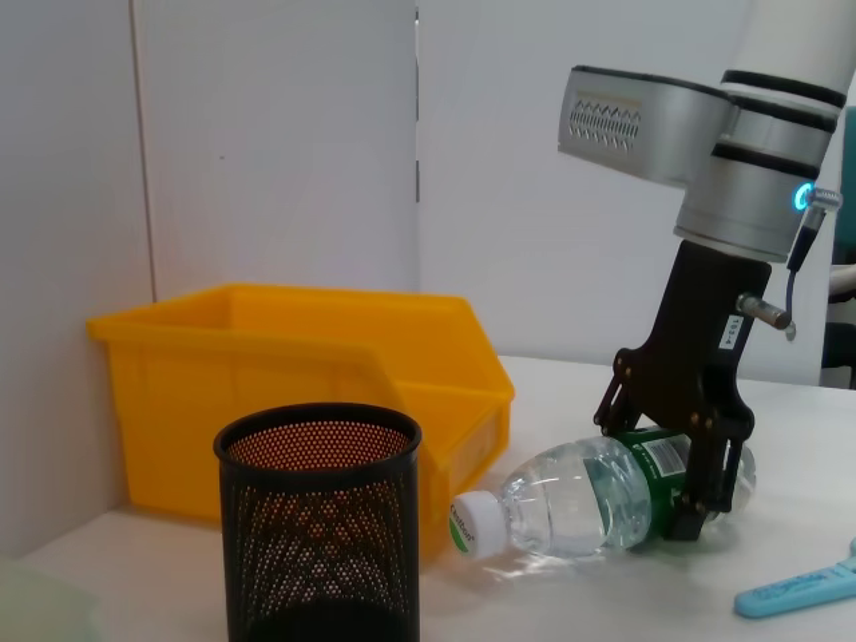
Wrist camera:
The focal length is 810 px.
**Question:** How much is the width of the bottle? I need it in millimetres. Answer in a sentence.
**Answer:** The span of the bottle from edge to edge is 56 mm.

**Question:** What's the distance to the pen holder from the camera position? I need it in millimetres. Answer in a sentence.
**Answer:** The picture puts the pen holder at a depth of 293 mm.

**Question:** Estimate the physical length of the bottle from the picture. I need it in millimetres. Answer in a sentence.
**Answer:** Measured along its longest side, the bottle is about 126 mm.

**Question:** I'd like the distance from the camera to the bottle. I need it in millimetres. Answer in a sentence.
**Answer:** Along the camera's viewing axis, the bottle is 414 mm out.

